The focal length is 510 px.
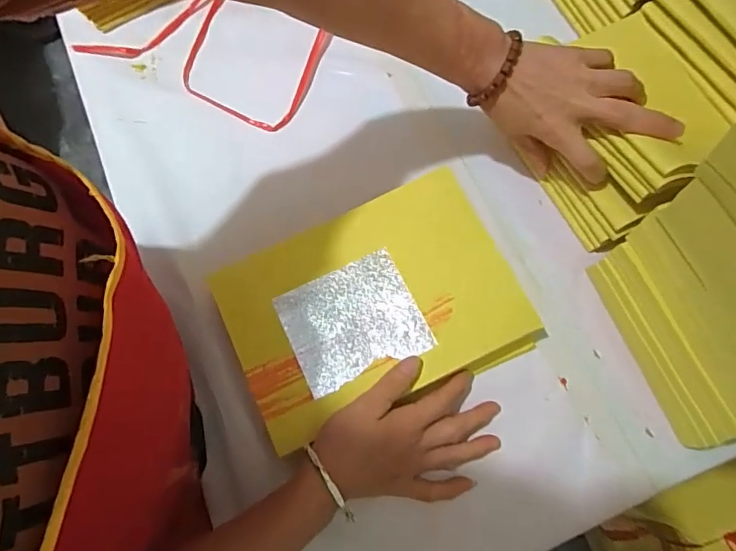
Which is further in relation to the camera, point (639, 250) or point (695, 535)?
point (695, 535)

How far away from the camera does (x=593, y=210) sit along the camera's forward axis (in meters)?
0.431

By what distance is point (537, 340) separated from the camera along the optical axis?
43.0cm

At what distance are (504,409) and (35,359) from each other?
0.334 metres

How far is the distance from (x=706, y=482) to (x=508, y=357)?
0.611 m

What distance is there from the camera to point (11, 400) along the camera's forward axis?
18.7cm

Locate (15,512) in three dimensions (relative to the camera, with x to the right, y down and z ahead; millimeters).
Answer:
(-124, 83, 178)

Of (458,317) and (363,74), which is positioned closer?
(458,317)

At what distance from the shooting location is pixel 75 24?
560 mm

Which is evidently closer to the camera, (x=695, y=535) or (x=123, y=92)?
(x=123, y=92)

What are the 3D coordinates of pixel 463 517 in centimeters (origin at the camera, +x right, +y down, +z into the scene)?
(7.4, 18.7, 39.2)

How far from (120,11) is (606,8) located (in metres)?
0.520

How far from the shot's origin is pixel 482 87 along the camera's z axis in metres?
0.390

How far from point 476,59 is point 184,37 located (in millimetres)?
347

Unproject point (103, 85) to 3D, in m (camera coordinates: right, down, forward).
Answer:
(-0.283, -0.204, 0.543)

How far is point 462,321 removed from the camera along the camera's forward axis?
0.407 meters

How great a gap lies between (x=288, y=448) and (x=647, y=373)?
0.294m

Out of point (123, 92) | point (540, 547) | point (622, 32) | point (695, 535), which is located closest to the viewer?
point (540, 547)

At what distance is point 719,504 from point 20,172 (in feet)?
3.201

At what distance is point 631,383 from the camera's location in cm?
41.6

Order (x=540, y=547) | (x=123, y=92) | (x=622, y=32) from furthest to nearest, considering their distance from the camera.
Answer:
(x=123, y=92) > (x=622, y=32) > (x=540, y=547)

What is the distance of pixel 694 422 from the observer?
37.8 centimetres

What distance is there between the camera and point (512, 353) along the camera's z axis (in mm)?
425
